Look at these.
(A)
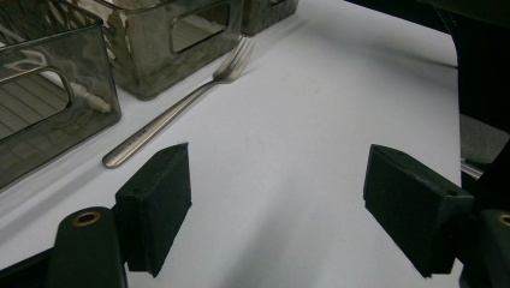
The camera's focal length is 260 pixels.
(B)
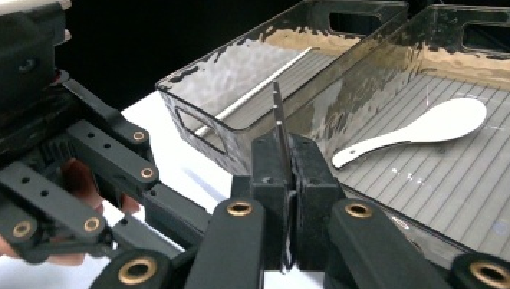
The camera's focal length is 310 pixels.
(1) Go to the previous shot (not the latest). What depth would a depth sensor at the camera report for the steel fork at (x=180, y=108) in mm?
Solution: 229
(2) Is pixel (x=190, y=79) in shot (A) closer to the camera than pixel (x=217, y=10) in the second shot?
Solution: yep
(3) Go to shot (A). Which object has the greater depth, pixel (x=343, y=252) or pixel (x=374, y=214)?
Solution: pixel (x=343, y=252)
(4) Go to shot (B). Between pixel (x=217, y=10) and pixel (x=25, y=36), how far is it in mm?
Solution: 1140
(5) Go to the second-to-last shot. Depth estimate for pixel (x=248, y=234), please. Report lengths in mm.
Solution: 162
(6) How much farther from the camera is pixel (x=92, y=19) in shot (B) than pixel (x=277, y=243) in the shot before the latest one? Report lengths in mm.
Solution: 708
